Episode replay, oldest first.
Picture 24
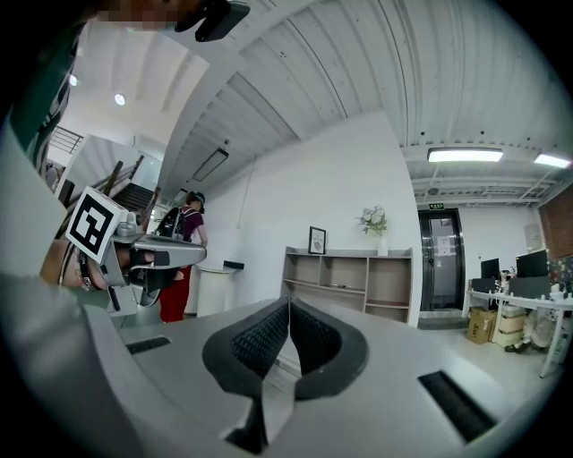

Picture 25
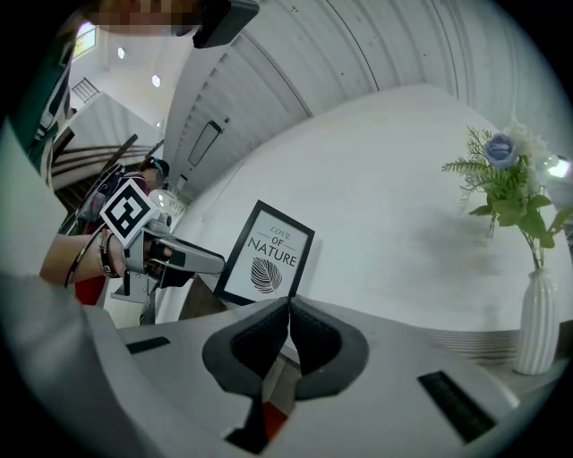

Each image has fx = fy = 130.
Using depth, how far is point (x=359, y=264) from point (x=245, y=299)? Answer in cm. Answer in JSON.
{"answer_cm": 22.9}

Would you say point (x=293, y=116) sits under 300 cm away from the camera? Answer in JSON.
{"answer": true}

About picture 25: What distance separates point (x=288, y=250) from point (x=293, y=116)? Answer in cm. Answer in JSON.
{"answer_cm": 167.3}

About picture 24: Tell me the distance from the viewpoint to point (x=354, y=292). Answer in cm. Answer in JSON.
{"answer_cm": 76.6}

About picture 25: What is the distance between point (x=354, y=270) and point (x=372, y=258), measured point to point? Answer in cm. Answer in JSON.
{"answer_cm": 4.3}

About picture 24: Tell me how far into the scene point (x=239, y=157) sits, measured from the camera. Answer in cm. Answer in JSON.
{"answer_cm": 227.7}

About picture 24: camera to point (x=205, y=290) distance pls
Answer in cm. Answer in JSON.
{"answer_cm": 119.1}

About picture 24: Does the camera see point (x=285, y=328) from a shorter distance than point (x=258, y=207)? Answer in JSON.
{"answer": true}

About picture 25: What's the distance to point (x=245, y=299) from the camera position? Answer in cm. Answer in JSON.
{"answer_cm": 22.2}

